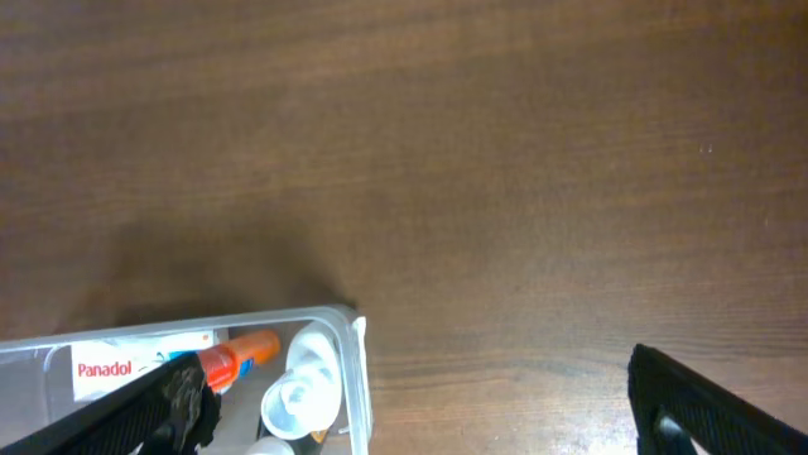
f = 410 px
Operator: What is the distance that the fingertips are from the container @ column 38, row 402?
[A] 437 millimeters
[B] 1717 millimeters
[C] 3402 millimeters
[D] 866 millimeters
Robot: [A] 437 millimeters
Operator: The white bottle @ column 301, row 402: still ahead of the fingertips after they advance 100 millimeters in the direction they face?
[A] Yes
[B] No
Robot: [B] No
Operator: The gripper must shift which way to line up with the white bottle @ column 301, row 402, left or right?
[A] left
[B] right
Robot: [A] left
